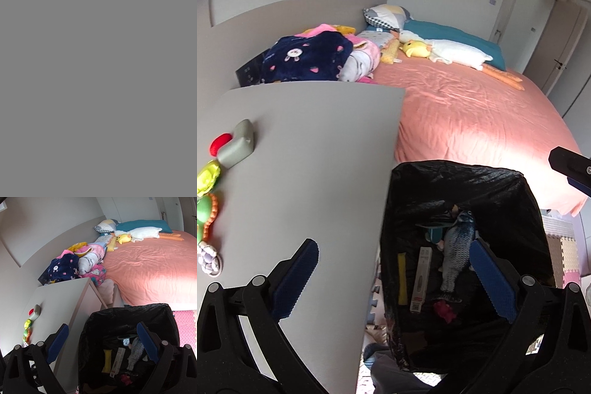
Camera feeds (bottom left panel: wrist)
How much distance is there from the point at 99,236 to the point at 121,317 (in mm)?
1685

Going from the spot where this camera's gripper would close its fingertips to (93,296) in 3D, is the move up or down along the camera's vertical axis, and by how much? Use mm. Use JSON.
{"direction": "up", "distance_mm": 36}

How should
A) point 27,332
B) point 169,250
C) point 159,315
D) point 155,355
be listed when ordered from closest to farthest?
1. point 155,355
2. point 159,315
3. point 27,332
4. point 169,250

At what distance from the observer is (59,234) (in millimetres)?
736

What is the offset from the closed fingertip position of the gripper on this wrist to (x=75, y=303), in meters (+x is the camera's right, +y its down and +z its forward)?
(-0.086, -0.014, 0.184)

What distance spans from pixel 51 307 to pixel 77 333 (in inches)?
6.23

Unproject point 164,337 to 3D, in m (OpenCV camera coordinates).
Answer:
(0.231, 0.146, 0.241)

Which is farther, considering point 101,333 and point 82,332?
point 101,333

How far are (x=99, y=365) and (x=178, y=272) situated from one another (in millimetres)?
842

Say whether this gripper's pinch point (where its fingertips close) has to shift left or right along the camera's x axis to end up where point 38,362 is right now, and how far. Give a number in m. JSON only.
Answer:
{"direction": "left", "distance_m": 0.053}

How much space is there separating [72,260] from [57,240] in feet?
1.419

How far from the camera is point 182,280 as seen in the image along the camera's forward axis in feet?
1.615

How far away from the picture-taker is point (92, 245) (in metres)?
0.850

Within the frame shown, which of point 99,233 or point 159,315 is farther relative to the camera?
point 99,233

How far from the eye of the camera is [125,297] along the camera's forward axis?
2.693ft

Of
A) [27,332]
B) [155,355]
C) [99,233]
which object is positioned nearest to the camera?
[155,355]

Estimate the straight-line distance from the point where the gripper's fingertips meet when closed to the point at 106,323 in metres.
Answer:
0.276

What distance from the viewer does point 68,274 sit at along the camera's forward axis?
56.8 centimetres

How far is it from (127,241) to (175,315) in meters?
1.118

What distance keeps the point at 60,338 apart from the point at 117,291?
2.226 ft

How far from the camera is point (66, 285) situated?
1.348 ft

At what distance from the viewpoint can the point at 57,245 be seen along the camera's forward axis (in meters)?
0.741

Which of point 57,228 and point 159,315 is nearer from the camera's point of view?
point 159,315

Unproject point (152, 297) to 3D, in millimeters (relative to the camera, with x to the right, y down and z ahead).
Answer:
(466, 17, 702)

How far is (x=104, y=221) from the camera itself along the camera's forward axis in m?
1.391

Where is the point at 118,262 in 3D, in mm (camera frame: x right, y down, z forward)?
(193, -327, 854)

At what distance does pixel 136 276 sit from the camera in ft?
2.217
